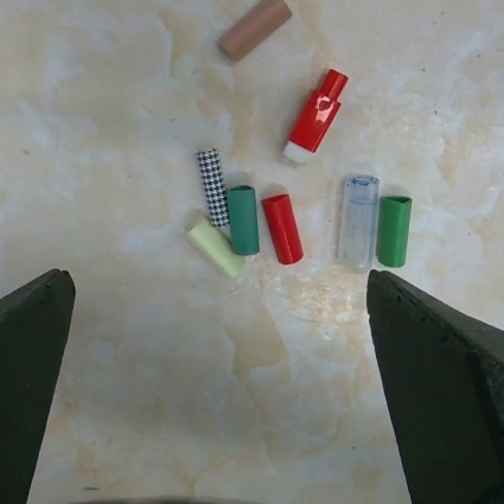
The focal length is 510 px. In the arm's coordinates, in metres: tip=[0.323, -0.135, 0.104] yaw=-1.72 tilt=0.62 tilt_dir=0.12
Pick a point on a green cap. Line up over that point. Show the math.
Green cap: at (242, 206)
Where the gripper would land: (251, 213)
Gap right in the picture ≈ -0.003 m
Gap up in the picture ≈ 0.003 m
Picture right, in the arm's axes = (cos(yaw), sin(yaw)) = (cos(-1.72), sin(-1.72)) = (-0.149, -0.989)
Picture up, in the arm's axes = (-sin(yaw), cos(yaw)) = (0.989, -0.149)
Move = gap right × picture right + gap up × picture up = -0.003 × (-0.149, -0.989) + 0.003 × (0.989, -0.149) = (0.003, 0.003) m
New position = tip + move = (0.323, -0.135) + (0.003, 0.003) = (0.326, -0.132) m
Distance to move = √(0.003² + 0.003²) = 0.004 m
Already lined up (within 0.02 m)? 0.004 < 0.02, so yes
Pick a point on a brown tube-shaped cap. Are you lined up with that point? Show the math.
Brown tube-shaped cap: at (267, 17)
Where the gripper would land: (251, 213)
Gap right in the picture ≈ 0.005 m
Gap up in the picture ≈ 0.082 m
Picture right, in the arm's axes = (cos(yaw), sin(yaw)) = (cos(-1.72), sin(-1.72)) = (-0.149, -0.989)
Picture up, in the arm's axes = (-sin(yaw), cos(yaw)) = (0.989, -0.149)
Move = gap right × picture right + gap up × picture up = 0.005 × (-0.149, -0.989) + 0.082 × (0.989, -0.149) = (0.080, -0.017) m
New position = tip + move = (0.323, -0.135) + (0.080, -0.017) = (0.403, -0.152) m
Distance to move = √(0.080² + (-0.017)²) = 0.082 m
Lined up (within 0.02 m)? 0.082 ≥ 0.02, so no
